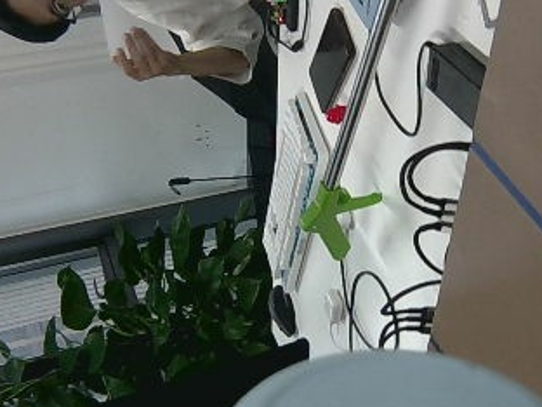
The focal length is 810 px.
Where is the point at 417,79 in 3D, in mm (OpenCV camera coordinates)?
(161, -136, 886)

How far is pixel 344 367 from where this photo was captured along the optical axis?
5.15 inches

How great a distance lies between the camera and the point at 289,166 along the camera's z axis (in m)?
1.34

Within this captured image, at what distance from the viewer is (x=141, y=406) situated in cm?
97.2

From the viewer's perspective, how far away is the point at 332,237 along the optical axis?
1.05 meters

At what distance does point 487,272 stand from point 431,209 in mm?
142

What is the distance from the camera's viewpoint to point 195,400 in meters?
1.00

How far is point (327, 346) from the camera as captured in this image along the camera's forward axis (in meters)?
1.42

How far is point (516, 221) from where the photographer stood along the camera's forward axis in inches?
24.30

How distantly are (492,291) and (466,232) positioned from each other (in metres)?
0.06

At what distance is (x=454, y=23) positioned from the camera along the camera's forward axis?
2.601ft

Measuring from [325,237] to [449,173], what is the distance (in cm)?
25.1

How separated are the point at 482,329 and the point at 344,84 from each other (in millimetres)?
479

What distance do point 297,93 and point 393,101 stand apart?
32.4 centimetres

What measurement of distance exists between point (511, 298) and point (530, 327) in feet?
0.10

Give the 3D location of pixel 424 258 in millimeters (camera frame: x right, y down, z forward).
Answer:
(158, 56, 824)

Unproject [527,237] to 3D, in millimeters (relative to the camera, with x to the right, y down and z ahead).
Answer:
(196, 26, 608)

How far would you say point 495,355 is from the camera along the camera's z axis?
69.3 cm
